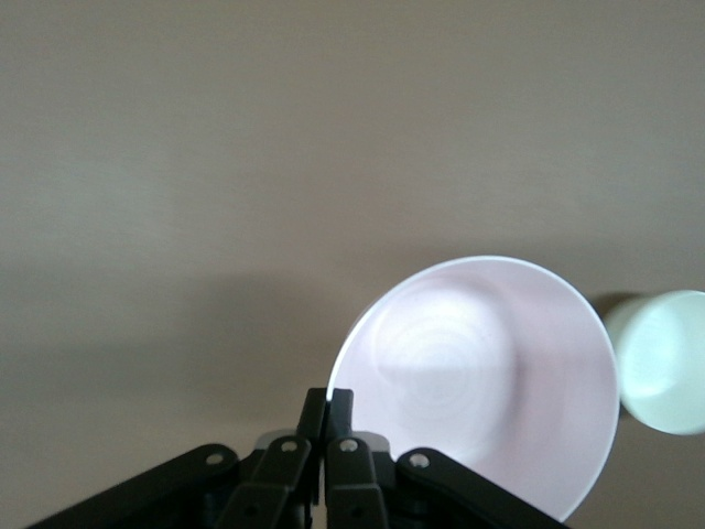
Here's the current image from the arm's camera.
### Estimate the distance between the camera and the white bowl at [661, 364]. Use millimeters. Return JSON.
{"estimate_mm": 361}

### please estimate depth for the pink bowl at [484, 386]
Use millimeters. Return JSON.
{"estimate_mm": 209}

